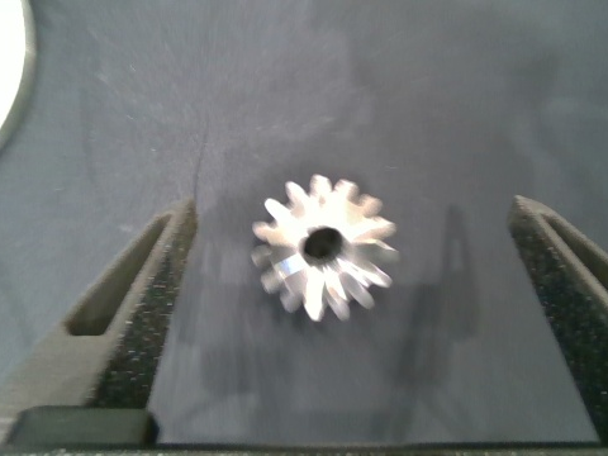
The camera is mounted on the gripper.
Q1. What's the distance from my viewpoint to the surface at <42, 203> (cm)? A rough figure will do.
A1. The surface at <42, 203> sits about 17 cm away.

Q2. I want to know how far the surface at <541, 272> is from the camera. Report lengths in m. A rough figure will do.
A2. Around 0.10 m.

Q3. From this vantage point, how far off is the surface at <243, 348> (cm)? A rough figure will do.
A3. About 18 cm.

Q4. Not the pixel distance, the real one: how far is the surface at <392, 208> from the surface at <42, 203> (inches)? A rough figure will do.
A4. The distance is about 6 in.

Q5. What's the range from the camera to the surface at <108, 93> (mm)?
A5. About 167 mm.

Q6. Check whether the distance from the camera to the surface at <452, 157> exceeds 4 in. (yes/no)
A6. Yes

